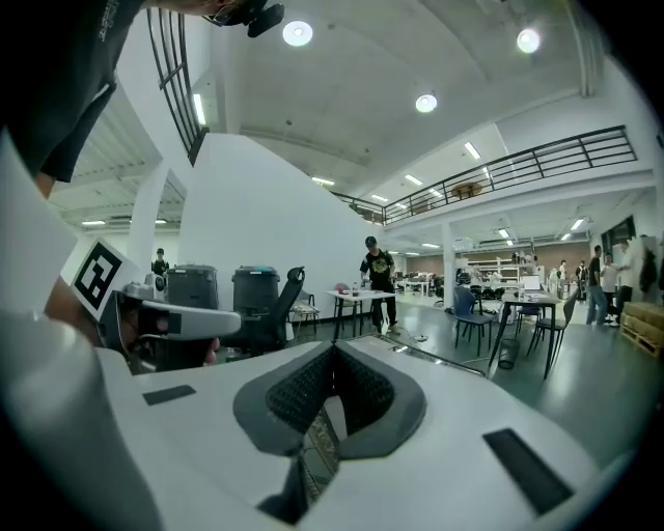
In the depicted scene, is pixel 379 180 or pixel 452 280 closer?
pixel 452 280

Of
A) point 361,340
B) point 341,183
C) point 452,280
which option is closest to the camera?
point 361,340

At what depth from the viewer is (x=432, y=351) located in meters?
1.670

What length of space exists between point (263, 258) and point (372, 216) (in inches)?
176.67

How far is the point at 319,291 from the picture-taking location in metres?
2.861

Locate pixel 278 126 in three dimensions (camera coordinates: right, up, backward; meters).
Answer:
(-1.893, 4.787, -4.207)

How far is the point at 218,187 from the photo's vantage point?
2.123 meters

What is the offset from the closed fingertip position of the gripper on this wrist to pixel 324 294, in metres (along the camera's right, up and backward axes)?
(-0.169, -0.497, -2.808)

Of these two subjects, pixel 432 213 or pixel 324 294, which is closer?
pixel 324 294

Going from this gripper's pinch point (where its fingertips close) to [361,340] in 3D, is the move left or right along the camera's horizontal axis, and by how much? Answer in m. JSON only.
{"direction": "right", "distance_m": 0.143}

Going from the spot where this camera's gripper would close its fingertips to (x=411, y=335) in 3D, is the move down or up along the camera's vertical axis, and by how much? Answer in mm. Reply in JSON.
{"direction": "down", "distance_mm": 1076}

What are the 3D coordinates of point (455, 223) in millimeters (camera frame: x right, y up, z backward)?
(3270, 1106, -3514)

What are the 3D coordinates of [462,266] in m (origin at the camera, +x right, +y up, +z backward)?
(3.322, -0.031, -3.404)

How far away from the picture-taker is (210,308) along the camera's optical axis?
158.5cm

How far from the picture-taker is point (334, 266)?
309.3 cm

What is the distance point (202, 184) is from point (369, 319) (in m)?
4.018

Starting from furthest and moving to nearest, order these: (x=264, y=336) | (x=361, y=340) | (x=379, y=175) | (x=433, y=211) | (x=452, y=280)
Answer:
(x=379, y=175), (x=433, y=211), (x=452, y=280), (x=264, y=336), (x=361, y=340)

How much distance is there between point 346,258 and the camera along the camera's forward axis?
3.255m

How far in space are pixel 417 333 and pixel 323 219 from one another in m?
2.674

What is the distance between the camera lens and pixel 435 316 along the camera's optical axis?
3150mm

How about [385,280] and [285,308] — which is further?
[385,280]

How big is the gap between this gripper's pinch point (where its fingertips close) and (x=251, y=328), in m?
1.231

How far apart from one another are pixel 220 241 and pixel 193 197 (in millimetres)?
914

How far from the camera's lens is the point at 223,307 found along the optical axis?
204.7cm

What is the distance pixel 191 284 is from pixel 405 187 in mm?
8623

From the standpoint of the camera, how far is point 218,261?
2097 millimetres

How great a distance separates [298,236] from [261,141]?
16.525ft
